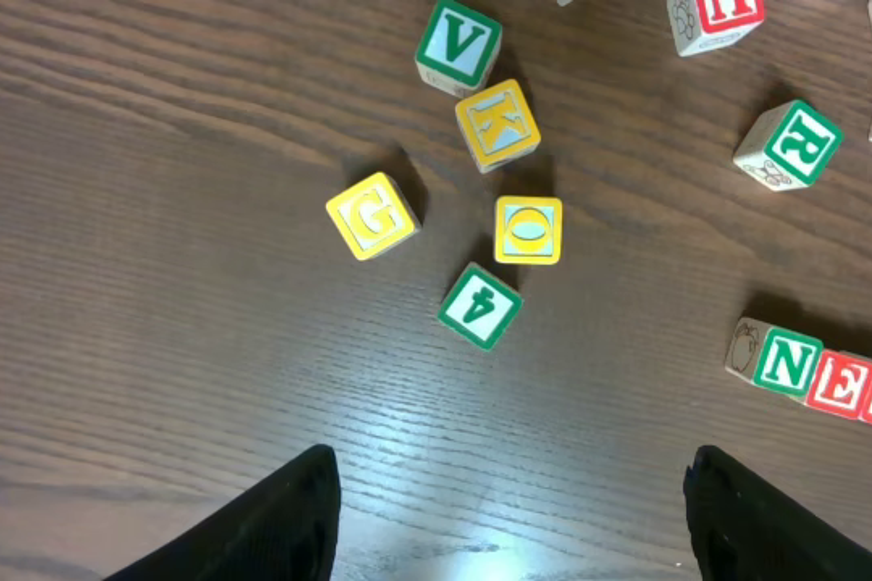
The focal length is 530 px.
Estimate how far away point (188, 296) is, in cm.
26.0
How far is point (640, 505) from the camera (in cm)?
28.8
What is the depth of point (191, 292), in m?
0.260
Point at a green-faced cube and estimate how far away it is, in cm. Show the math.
Pixel: (461, 45)
Opposite edges: (424, 36), (493, 64)
Size in the image = √((493 - 424)² + (64 - 36)²) = 74 px
Actual size ≈ 3.2 cm
Distance = focal length × actual size / size in the image = 530 × 3.2 / 74 = 22.9 cm
